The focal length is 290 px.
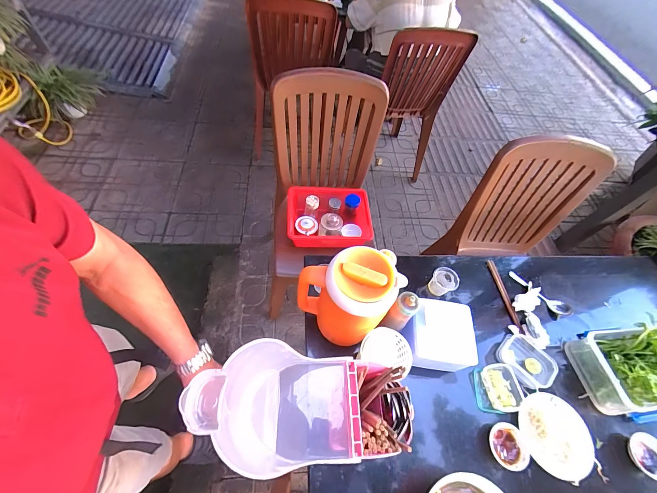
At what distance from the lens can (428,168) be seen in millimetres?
1945

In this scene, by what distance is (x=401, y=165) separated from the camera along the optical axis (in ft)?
6.297

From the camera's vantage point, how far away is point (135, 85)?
1.756 metres

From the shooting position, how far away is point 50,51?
57.95 inches

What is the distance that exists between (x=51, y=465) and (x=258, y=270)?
118.1 centimetres

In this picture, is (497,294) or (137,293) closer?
(137,293)

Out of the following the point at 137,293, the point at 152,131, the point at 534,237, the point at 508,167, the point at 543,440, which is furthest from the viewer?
the point at 152,131

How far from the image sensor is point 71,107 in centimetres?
151.6

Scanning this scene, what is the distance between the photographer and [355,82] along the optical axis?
0.910 metres

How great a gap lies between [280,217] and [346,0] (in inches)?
43.70

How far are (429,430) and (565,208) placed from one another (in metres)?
0.883

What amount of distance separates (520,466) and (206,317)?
1173 mm

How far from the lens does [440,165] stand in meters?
1.955

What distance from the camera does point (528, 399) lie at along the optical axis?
626mm

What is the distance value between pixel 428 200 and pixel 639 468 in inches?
56.24

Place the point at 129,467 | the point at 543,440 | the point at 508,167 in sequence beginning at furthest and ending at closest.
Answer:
the point at 508,167
the point at 543,440
the point at 129,467

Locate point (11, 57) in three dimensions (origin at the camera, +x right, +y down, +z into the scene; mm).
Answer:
(-1405, -835, 1294)

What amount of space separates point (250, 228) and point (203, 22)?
1.748 m

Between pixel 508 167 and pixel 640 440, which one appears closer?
pixel 640 440

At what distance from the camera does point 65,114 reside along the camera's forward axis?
5.046 ft

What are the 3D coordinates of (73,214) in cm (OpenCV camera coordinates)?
(-27.3, -3.4, 31.3)

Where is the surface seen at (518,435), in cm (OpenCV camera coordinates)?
(37.8, 37.6, 58.1)
